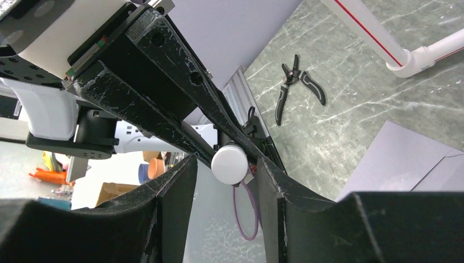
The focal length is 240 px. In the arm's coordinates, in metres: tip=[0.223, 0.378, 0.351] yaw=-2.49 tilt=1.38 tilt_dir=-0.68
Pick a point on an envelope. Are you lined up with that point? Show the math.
Envelope: at (408, 163)
Where the gripper would land if lowered straight down: (227, 160)
Offset right in the image ≈ 0.008 m
Offset up in the image ≈ 0.052 m
Image right, in the arm's axes = (cos(yaw), sin(yaw)) = (cos(-2.49), sin(-2.49)) = (-0.795, -0.606)
Image up, in the arm's axes = (-sin(yaw), cos(yaw)) = (0.606, -0.795)
Move = offset right × image right + offset up × image up = 0.008 × (-0.795, -0.606) + 0.052 × (0.606, -0.795) = (0.025, -0.046) m
Goal = tip + move = (0.223, 0.378) + (0.025, -0.046) = (0.248, 0.332) m
Length of the move = √(0.025² + (-0.046)²) = 0.052 m
Lined up (within 0.02 m)? 0.052 ≥ 0.02, so no
